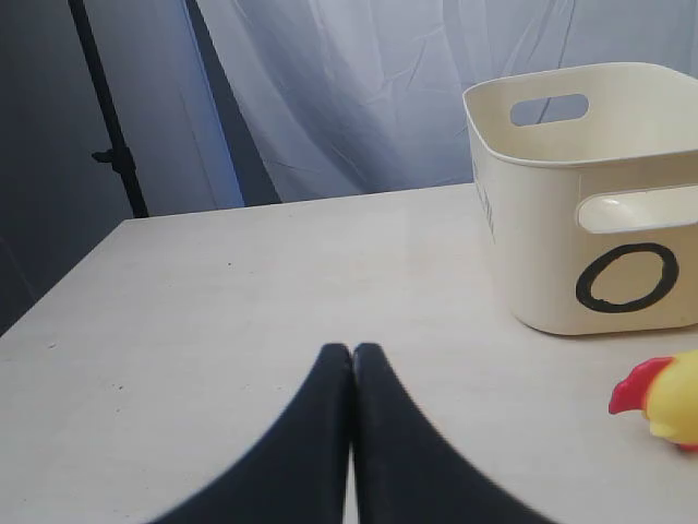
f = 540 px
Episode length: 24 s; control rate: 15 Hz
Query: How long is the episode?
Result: The episode is 24 seconds long.
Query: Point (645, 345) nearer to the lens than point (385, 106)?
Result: Yes
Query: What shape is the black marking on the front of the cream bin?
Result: An oval ring
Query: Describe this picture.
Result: A dark gripper points over a pale tabletop with a cream bin and a partly visible yellow and red object on the right, and grey and whitish sheeting and a black pole stand behind the table.
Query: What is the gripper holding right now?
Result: The gripper isn't holding anything.
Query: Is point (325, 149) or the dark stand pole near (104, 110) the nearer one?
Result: The dark stand pole near (104, 110)
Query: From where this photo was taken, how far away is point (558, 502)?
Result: 0.292 m
